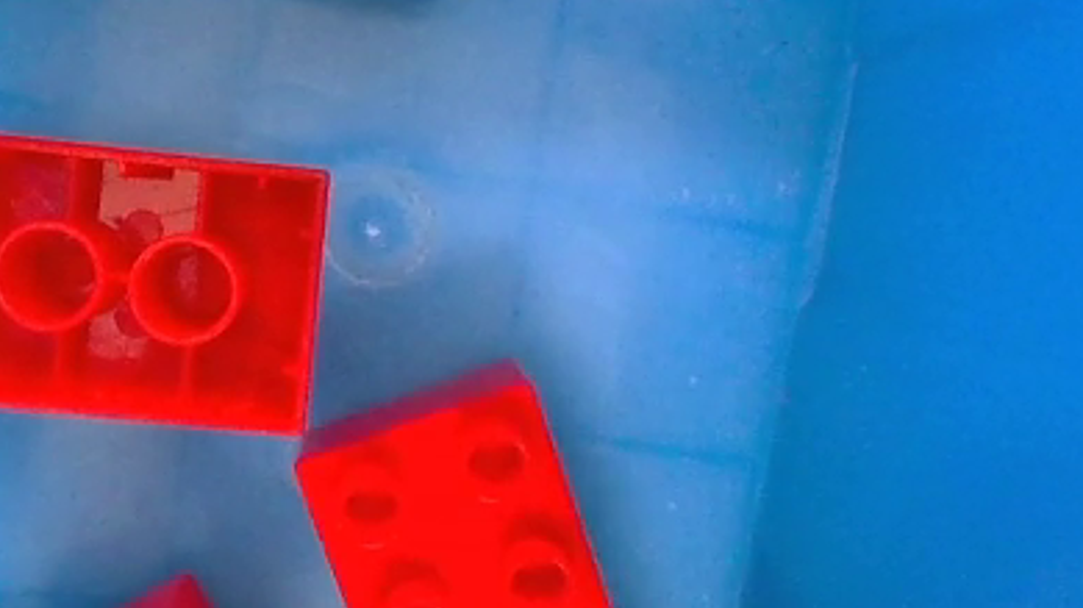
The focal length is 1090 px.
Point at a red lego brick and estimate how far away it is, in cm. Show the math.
Pixel: (90, 281)
Edge pixels: (96, 414), (122, 152)
Span in the image = sqrt((122 - 96)^2 + (414 - 152)^2) = 263 px
True span ≈ 3.1 cm
Distance from the camera = focal length * true span / span in the image = 1090 * 3.1 / 263 = 12.8 cm
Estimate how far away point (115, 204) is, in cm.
12.9
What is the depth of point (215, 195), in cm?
12.8
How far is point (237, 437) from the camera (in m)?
0.15
